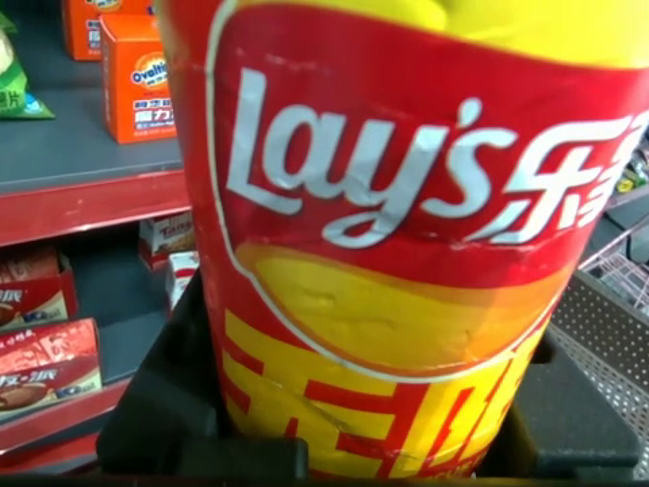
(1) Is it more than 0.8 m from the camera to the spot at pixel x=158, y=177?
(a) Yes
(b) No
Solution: b
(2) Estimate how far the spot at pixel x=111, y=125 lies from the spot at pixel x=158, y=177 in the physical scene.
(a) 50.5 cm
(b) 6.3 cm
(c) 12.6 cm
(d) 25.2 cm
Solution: b
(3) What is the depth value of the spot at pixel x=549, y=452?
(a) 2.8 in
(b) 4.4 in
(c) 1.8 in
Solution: a
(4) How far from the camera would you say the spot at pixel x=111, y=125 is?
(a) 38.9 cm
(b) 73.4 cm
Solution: a
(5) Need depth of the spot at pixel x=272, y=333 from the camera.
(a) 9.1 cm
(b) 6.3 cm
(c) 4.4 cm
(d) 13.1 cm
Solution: b
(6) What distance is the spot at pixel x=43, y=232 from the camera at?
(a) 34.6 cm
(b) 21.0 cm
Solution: a
